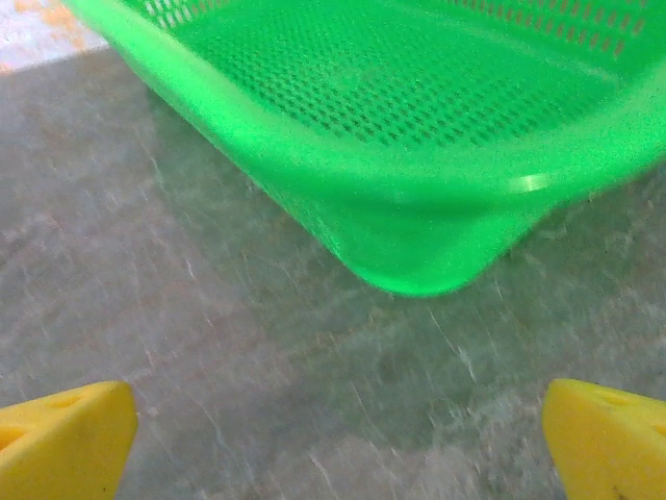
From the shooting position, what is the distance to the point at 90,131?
0.27 m

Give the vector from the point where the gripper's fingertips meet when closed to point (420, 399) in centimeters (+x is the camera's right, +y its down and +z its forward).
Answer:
(2.8, 1.7, 4.6)

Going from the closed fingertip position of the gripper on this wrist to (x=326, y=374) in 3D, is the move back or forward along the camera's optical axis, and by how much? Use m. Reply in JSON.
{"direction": "forward", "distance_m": 0.055}

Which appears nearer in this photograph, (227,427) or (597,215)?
(227,427)

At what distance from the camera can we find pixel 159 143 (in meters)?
0.25

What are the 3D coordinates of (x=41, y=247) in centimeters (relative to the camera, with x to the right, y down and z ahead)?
(-15.2, 0.0, 20.6)

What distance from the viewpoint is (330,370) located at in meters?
0.15

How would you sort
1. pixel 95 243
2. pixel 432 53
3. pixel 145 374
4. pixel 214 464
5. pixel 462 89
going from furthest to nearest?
pixel 432 53 > pixel 462 89 > pixel 95 243 > pixel 145 374 > pixel 214 464

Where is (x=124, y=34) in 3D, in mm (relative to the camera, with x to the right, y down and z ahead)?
(-64, -64, 122)

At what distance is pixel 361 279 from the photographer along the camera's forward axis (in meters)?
0.17

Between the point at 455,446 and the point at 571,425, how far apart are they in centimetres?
5.4

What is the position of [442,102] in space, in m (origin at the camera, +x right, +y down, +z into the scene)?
(0.061, -0.083, 0.235)

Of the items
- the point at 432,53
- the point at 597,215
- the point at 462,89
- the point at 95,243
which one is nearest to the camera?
the point at 597,215

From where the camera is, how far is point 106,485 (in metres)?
0.08

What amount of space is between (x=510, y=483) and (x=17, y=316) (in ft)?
0.68

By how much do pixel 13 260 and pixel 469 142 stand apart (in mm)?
241

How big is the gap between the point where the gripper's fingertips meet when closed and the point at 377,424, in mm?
51

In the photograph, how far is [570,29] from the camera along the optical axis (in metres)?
0.24

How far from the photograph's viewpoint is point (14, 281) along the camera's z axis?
19.3 cm

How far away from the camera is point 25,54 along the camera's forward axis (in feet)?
1.18

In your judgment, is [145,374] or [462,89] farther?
[462,89]

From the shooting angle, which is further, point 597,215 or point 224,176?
point 224,176

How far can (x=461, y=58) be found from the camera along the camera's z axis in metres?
0.26

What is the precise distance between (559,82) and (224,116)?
8.71 inches

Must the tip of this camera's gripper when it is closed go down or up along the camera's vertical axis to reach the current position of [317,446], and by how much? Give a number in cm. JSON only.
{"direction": "down", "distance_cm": 3.1}

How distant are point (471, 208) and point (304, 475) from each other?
10.4cm
